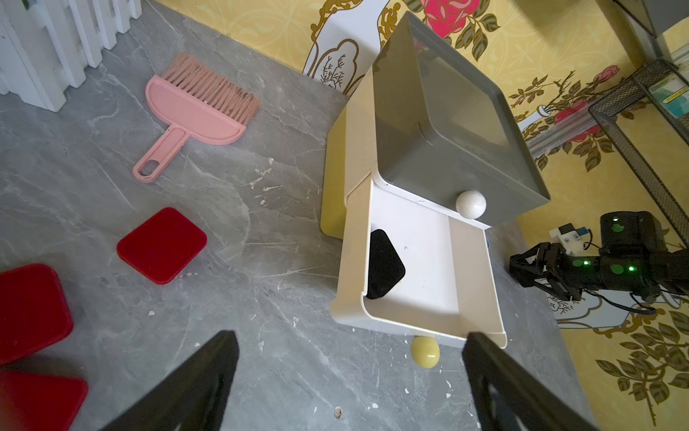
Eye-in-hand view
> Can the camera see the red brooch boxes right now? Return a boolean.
True
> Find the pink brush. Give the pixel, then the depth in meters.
(201, 107), 0.33 m
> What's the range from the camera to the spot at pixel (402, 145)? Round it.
Estimated at 0.23 m.
